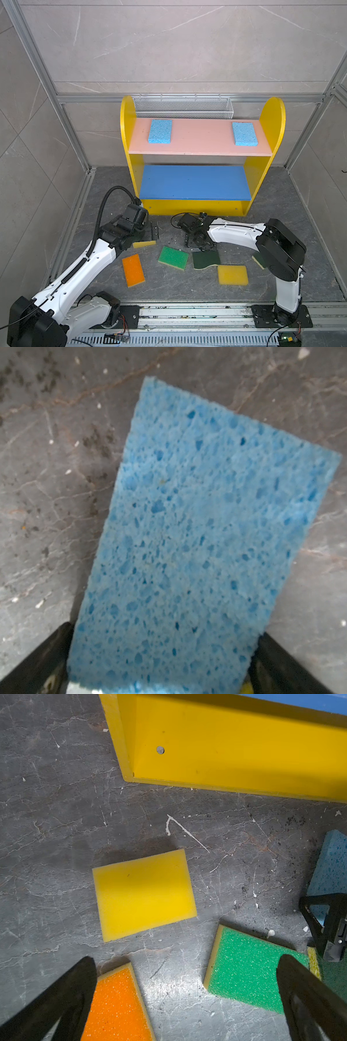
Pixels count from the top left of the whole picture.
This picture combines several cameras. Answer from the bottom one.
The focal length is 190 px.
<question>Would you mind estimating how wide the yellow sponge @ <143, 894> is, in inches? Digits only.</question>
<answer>3.8</answer>
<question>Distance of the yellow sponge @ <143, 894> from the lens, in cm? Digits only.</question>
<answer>20.3</answer>
